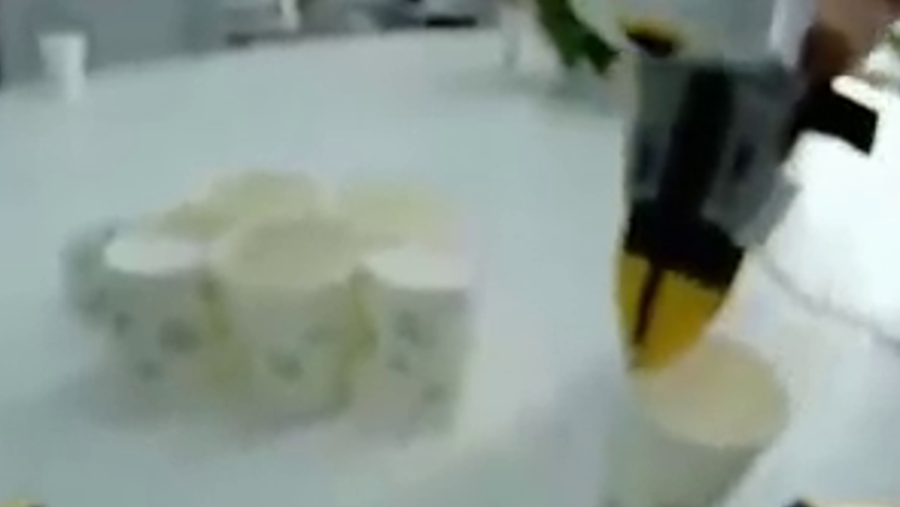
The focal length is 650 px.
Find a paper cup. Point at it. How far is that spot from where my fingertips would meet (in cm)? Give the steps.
Where the fingertips would meet: pixel (381, 489), depth ≈ 12.4 cm
Paper cup: pixel (411, 365), depth ≈ 30.0 cm
Forward = object depth - fingertip depth = 30.0 - 12.4 = 17.6 cm
Right of the fingertips ≈ 1.1 cm
Down from the fingertips ≈ 0.8 cm
Distance = √(forward² + right² + down²) = √(17.6² + 1.1² + 0.8²) = 17.7 cm
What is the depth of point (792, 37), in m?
0.189
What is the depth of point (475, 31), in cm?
157.1
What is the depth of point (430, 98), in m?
0.924
